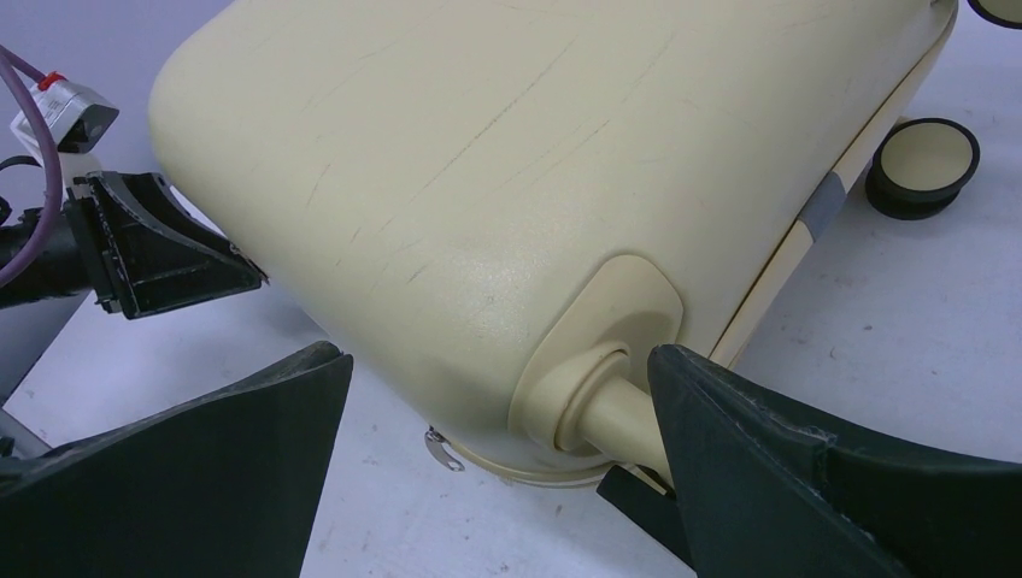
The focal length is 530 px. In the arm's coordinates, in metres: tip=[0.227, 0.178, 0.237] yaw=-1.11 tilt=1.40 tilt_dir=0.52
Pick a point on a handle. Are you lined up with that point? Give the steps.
Handle: pixel (616, 416)
Where the gripper would land if lowered vertically: (519, 377)
Gap right in the picture ≈ 0.027 m
Gap up in the picture ≈ -0.012 m
Picture right, in the arm's axes = (cos(yaw), sin(yaw)) = (cos(-1.11), sin(-1.11)) = (0.445, -0.896)
Picture up, in the arm's axes = (-sin(yaw), cos(yaw)) = (0.896, 0.445)
Move = gap right × picture right + gap up × picture up = 0.027 × (0.445, -0.896) + (-0.012) × (0.896, 0.445) = (0.001, -0.030) m
Goal = tip + move = (0.227, 0.178) + (0.001, -0.030) = (0.228, 0.148) m
Distance to move = √(0.001² + (-0.030)²) = 0.030 m
Lined up (within 0.02 m)? 0.030 ≥ 0.02, so no
